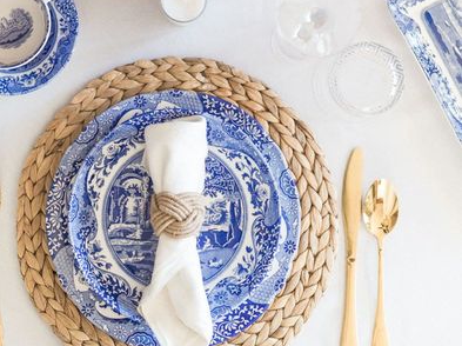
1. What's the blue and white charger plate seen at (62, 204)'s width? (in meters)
I'd estimate 0.279 m.
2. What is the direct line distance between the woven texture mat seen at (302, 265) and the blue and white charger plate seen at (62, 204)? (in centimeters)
I'd say 27.7 cm.
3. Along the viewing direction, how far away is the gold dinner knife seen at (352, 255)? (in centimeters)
145.7 cm.
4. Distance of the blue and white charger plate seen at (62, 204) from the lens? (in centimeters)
Estimated at 144.2 cm.
